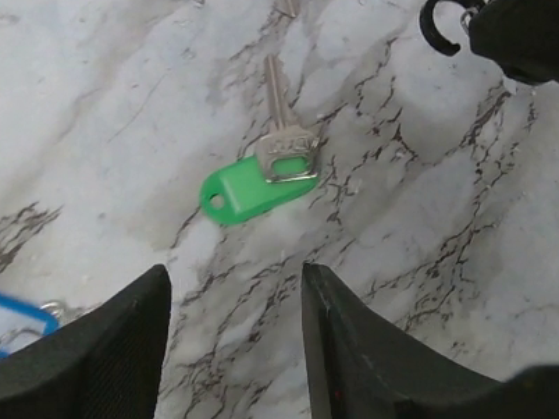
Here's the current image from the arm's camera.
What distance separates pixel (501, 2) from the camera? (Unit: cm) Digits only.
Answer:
15.3
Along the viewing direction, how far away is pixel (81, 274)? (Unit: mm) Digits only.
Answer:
203
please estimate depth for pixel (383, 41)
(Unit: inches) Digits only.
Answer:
8.8
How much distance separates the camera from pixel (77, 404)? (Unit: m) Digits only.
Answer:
0.070
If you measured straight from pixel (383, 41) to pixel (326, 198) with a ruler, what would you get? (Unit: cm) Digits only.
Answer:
7.0
